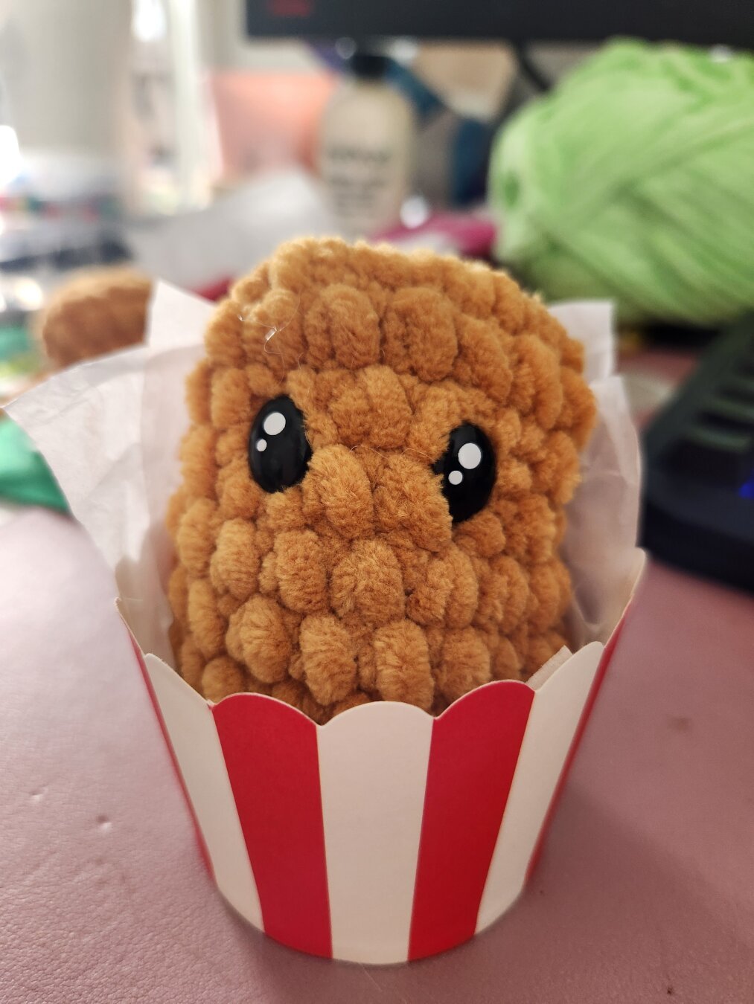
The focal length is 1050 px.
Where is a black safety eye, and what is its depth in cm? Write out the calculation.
Position in the image: (467, 472)
Edges: (461, 522), (470, 425)
Span in pixels = sqrt((470 - 461)^2 + (522 - 425)^2) = 97 px
Physical span ≈ 1.3 cm
Distance = focal length * physical span / span in pixels = 1050 * 1.3 / 97 = 14.1 cm
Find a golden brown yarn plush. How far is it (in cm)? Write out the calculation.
Position in the image: (373, 485)
Edges: (312, 718), (433, 256)
Span in pixels = sqrt((433 - 312)^2 + (718 - 256)^2) = 478 px
Physical span ≈ 6.7 cm
Distance = focal length * physical span / span in pixels = 1050 * 6.7 / 478 = 14.7 cm
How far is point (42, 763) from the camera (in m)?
0.184
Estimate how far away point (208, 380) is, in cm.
15.9
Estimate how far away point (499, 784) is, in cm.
14.7
